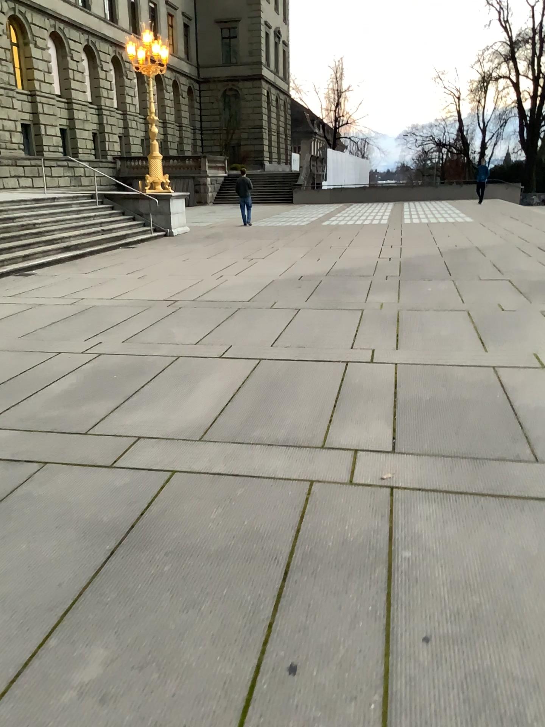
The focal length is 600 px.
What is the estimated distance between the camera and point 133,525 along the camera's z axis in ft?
8.87

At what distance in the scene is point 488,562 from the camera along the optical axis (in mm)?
2396

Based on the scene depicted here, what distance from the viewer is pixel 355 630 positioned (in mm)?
2049

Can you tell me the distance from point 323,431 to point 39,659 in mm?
2101

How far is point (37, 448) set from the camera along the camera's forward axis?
351 cm

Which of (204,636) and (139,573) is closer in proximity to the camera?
(204,636)

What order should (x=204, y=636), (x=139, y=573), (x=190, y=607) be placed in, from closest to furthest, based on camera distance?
1. (x=204, y=636)
2. (x=190, y=607)
3. (x=139, y=573)

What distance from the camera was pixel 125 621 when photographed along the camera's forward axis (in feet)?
6.92

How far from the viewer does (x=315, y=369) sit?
15.9 feet

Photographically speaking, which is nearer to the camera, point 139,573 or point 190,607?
point 190,607

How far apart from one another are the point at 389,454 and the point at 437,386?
49.7 inches

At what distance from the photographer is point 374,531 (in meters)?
2.63

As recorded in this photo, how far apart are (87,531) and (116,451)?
83cm

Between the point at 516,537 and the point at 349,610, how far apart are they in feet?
2.90

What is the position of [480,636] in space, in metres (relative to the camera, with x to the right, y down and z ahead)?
(0.70, 0.94, 2.02)

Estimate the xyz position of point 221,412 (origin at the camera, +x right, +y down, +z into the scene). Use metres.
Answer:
(-0.33, 0.38, 4.03)

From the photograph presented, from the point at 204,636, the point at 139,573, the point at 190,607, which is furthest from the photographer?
the point at 139,573

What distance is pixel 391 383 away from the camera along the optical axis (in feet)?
14.8

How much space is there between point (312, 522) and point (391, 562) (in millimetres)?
424

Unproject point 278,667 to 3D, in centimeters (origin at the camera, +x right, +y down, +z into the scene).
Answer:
(2, 98, 190)

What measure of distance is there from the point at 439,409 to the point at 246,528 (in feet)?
6.15

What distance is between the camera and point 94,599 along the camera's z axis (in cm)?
223
